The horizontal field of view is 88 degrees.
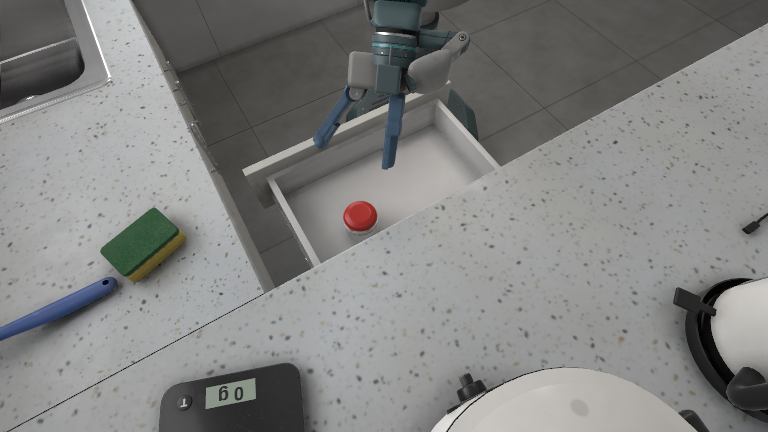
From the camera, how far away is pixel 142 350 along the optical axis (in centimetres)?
52.8

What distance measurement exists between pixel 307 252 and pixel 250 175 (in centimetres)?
18.4

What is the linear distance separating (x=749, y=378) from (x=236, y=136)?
1.783m

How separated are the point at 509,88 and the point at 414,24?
5.000 feet

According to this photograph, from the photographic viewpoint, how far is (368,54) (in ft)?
1.764

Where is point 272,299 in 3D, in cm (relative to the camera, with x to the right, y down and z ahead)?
(-15.8, 11.8, 56.0)

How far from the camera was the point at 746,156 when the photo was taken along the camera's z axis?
26.31 inches

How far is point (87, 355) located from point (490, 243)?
577 mm

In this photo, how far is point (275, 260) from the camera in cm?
147.5

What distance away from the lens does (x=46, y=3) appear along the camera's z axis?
1.022 metres

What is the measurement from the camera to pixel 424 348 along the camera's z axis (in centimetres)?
52.5

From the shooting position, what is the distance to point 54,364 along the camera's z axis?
521 millimetres

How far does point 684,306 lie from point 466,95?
1.525 meters

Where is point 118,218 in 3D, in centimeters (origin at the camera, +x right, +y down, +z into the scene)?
(-42.0, 0.4, 62.7)

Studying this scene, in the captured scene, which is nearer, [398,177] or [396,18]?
[396,18]

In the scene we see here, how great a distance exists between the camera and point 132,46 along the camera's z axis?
82.7 cm

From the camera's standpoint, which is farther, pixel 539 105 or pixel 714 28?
pixel 714 28

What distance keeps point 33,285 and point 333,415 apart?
47.7 cm

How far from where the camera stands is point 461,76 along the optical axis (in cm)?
193.0

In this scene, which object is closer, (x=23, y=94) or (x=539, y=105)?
(x=23, y=94)

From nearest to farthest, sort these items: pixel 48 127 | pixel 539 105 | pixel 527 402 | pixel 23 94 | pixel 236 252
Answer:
pixel 527 402, pixel 236 252, pixel 48 127, pixel 23 94, pixel 539 105

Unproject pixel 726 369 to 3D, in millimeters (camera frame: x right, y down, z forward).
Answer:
(416, 186, 481)

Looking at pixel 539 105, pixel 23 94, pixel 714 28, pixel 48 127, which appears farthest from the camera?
pixel 714 28
